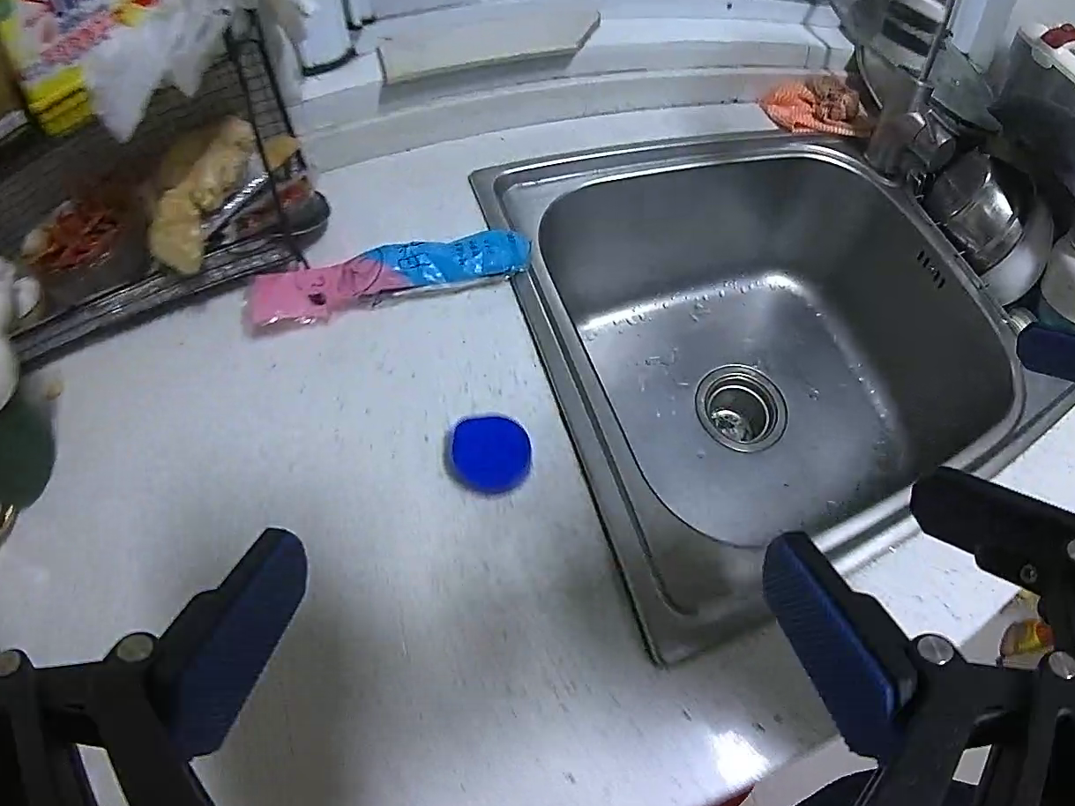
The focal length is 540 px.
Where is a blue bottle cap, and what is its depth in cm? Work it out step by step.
Position in the image: (492, 452)
Edges: (444, 456), (533, 456)
Span in the image = 533 - 444 = 89 px
Real span ≈ 4.8 cm
Distance = focal length × real span / span in the image = 540 × 4.8 / 89 = 29.1 cm
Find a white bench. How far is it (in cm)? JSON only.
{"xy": [347, 662], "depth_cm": 23.9}
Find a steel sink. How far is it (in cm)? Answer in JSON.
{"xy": [610, 487], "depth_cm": 28.7}
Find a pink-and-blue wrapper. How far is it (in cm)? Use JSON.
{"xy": [390, 274], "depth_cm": 35.1}
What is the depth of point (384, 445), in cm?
30.8
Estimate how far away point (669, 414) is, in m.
0.529
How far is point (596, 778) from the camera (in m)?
0.205
